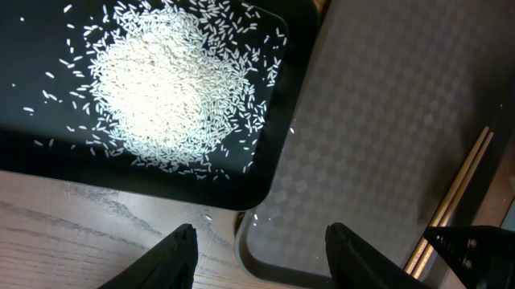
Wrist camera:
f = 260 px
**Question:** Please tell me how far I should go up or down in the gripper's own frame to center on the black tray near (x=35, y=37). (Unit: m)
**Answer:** That's 0.060 m up, gripper frame.

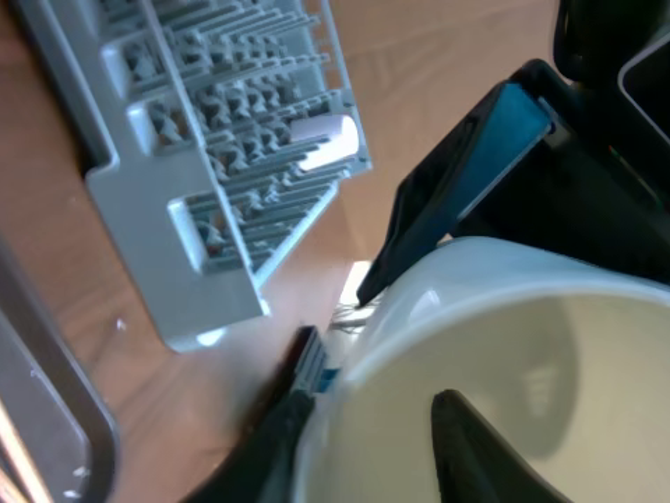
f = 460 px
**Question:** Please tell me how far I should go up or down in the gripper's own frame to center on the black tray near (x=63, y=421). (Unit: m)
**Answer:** That's 0.151 m down, gripper frame.

